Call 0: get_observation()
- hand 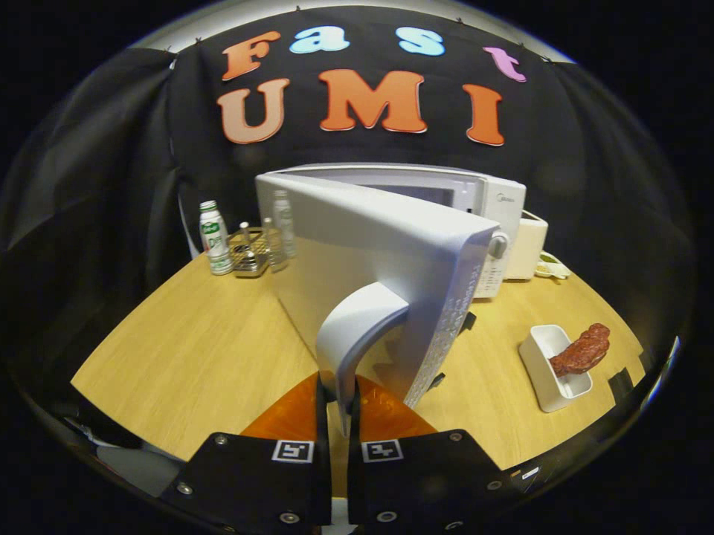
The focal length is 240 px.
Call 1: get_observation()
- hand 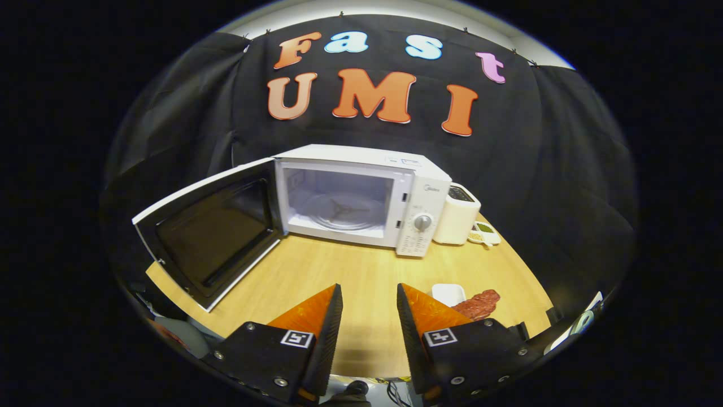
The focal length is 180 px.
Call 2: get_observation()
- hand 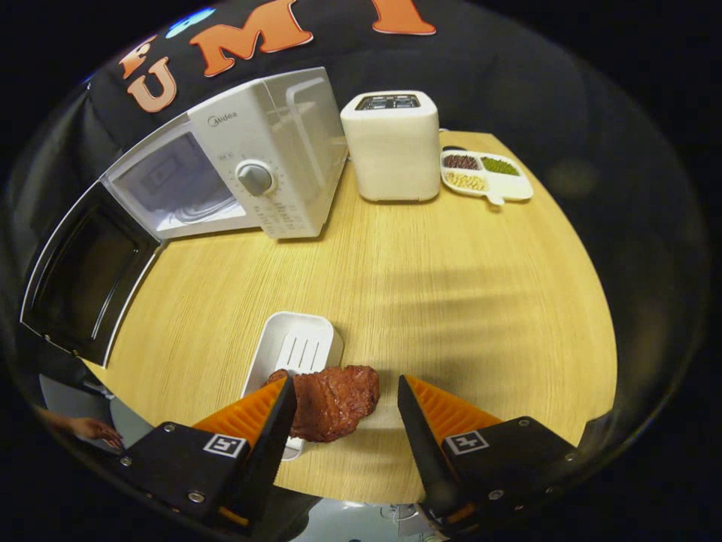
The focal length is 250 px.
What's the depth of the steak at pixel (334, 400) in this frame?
around 0.143 metres
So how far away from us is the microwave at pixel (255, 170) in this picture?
around 0.222 metres
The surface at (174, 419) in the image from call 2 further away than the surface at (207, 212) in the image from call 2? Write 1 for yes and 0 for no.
0
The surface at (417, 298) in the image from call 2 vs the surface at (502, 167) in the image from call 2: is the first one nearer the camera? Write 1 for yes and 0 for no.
1
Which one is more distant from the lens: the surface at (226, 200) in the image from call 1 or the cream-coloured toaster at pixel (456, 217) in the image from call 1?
the cream-coloured toaster at pixel (456, 217) in the image from call 1
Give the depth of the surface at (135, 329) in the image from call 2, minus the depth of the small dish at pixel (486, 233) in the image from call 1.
-0.216 metres
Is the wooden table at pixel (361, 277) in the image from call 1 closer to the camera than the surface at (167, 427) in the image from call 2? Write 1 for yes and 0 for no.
0
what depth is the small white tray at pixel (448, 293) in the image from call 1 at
around 0.303 metres
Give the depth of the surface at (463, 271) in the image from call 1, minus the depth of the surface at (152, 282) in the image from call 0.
-0.328 metres
